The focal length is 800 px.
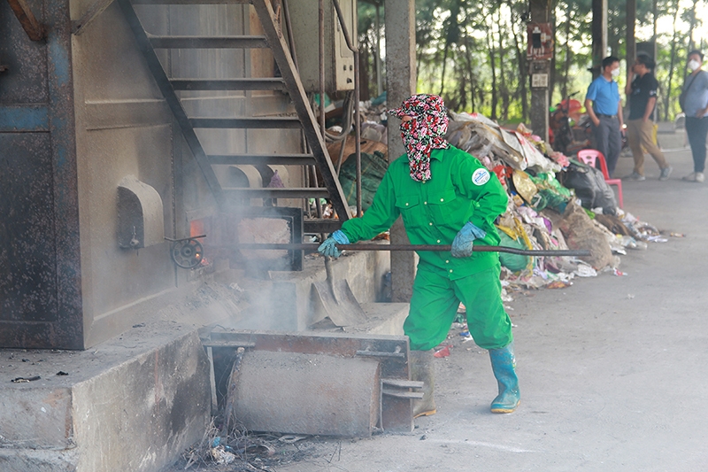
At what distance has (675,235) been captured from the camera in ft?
33.2

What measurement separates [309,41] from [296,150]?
3.33 feet

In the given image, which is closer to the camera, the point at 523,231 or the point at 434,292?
the point at 434,292

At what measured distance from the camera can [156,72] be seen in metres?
4.61

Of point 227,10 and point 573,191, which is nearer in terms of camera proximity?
point 227,10

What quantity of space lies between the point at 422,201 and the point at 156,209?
1468 millimetres

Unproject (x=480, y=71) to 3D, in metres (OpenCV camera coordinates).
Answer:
(3.76, -4.88, 23.80)

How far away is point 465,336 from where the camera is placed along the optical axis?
21.0 feet

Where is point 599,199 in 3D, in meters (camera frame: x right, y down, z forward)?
(3.16, -0.47, 10.32)

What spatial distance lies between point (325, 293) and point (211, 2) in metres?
2.31

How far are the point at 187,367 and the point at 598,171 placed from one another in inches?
306

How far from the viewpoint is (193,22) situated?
5070 mm

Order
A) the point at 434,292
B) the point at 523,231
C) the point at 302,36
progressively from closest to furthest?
the point at 434,292, the point at 302,36, the point at 523,231

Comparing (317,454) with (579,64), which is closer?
(317,454)

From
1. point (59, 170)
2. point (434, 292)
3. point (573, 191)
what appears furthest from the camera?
point (573, 191)

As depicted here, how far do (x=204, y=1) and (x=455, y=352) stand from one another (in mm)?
3189

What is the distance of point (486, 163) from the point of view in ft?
28.5

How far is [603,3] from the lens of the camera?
14.9m

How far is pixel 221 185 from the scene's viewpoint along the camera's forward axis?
17.8 feet

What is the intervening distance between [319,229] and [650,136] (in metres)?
10.1

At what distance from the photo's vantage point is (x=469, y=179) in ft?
14.4

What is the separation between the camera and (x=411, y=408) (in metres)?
4.36

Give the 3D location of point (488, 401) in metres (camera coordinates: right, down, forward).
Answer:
(0.82, 1.01, 4.91)
